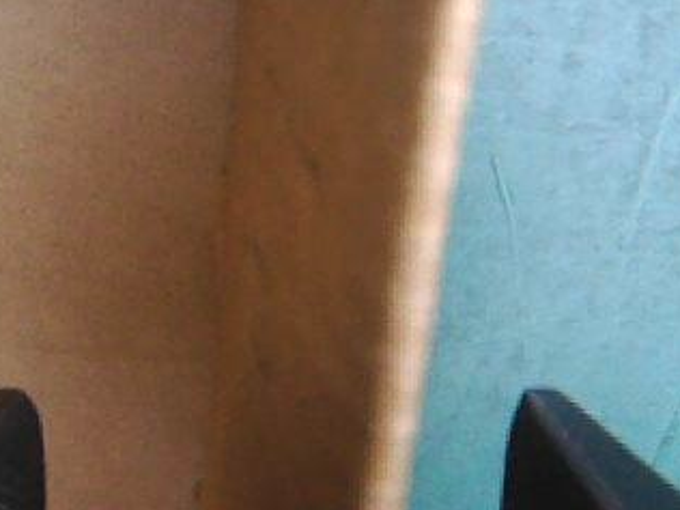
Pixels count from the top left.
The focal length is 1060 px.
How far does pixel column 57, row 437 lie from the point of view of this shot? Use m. 0.180
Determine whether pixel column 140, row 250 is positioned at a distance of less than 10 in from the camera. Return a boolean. True
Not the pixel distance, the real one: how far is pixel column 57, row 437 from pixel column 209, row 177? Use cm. 5.2
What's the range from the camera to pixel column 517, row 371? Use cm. 18.9
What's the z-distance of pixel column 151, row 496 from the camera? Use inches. 7.3
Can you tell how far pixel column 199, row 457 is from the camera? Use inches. 7.2
